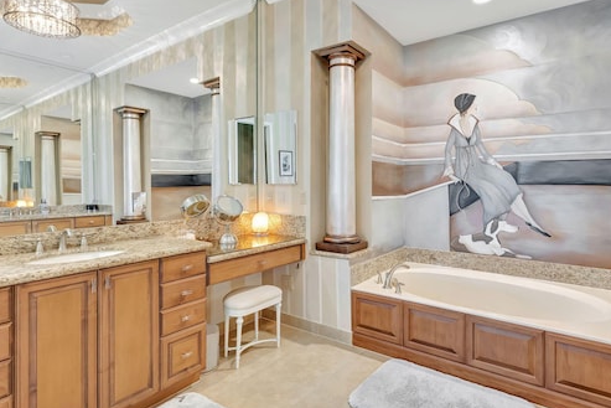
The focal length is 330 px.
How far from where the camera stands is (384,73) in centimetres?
315

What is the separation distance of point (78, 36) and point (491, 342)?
3.36 m

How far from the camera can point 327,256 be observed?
292 cm

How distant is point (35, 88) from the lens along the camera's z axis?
2233 millimetres

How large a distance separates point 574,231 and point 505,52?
1708 millimetres

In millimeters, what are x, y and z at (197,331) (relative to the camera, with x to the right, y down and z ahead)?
(-703, 848, 2338)

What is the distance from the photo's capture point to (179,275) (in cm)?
221

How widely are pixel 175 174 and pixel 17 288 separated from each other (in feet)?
4.60

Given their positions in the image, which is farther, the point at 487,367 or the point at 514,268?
the point at 514,268

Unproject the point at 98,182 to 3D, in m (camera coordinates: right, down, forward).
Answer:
(-1.44, -0.15, 2.49)

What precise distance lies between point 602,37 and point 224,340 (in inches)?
155

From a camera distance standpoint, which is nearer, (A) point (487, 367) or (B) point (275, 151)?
(A) point (487, 367)

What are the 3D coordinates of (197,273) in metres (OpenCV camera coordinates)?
(-0.70, 0.46, 2.31)

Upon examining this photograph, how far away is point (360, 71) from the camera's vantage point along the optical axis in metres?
3.00

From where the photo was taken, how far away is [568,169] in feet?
8.59

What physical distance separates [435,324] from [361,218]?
1.10 m

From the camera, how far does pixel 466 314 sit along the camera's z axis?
7.29 feet

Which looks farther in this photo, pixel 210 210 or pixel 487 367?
pixel 210 210

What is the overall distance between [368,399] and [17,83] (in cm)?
289

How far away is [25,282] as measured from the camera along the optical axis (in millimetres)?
1649

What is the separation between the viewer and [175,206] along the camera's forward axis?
2.83 metres
